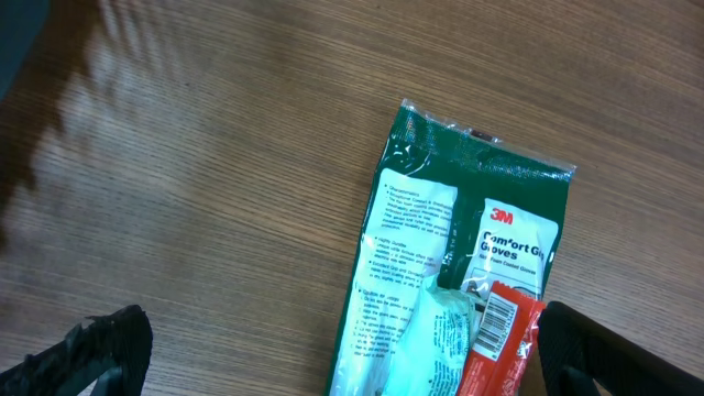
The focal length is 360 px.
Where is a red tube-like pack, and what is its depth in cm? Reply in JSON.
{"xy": [507, 339], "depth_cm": 18.6}
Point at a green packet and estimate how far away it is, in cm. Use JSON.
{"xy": [465, 216], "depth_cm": 22.9}
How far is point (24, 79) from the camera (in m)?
0.212
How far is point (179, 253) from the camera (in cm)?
21.5
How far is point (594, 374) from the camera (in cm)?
6.8
